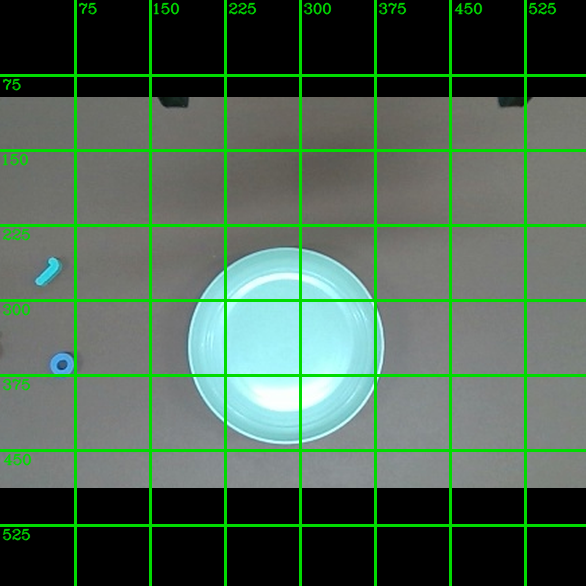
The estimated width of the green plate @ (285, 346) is 0.20 meters.
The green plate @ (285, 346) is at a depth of 0.55 meters.
